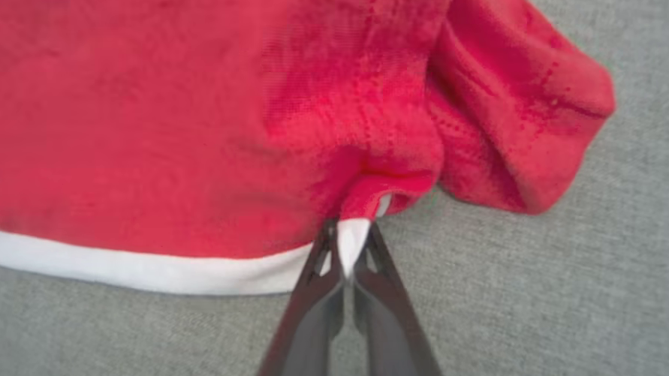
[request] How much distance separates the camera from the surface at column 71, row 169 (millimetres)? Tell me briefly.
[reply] The distance between the lens and the surface at column 71, row 169 is 112 mm.
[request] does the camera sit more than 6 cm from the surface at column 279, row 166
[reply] yes
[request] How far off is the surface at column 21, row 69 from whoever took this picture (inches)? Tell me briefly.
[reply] The surface at column 21, row 69 sits 4.6 in from the camera.
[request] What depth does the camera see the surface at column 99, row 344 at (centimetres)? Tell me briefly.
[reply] The camera sees the surface at column 99, row 344 at a depth of 11.8 cm.
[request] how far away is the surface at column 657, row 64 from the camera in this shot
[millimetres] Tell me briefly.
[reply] Looking through the camera, the surface at column 657, row 64 is about 119 mm away.
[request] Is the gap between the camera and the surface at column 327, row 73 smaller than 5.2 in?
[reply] yes
